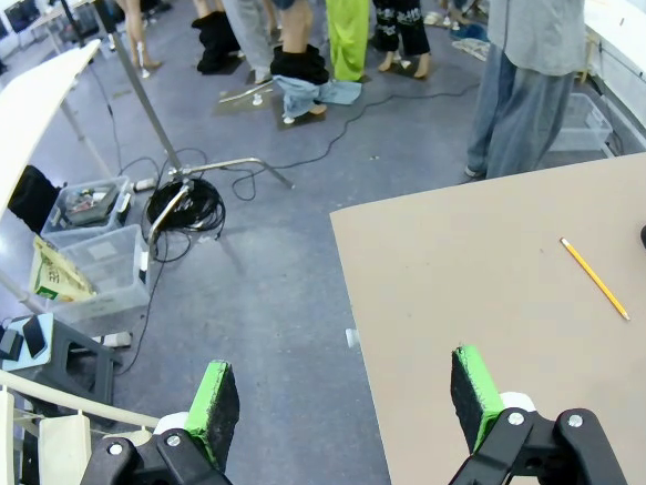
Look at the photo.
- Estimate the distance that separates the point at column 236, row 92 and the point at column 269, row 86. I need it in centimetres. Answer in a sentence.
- The straight-line distance between the point at column 236, row 92 and the point at column 269, row 86 is 23.8 cm.
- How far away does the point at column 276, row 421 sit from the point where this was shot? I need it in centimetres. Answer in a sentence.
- In this image, the depth of the point at column 276, row 421 is roughly 131.3 cm.
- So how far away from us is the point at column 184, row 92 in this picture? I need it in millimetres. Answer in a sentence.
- The distance from the camera to the point at column 184, row 92 is 2727 mm.
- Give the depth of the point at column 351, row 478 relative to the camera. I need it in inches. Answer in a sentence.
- From the lens, the point at column 351, row 478 is about 45.7 in away.
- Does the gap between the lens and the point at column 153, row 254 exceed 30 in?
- yes
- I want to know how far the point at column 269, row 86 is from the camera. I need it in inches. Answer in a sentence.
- The z-distance from the camera to the point at column 269, row 86 is 100.3 in.
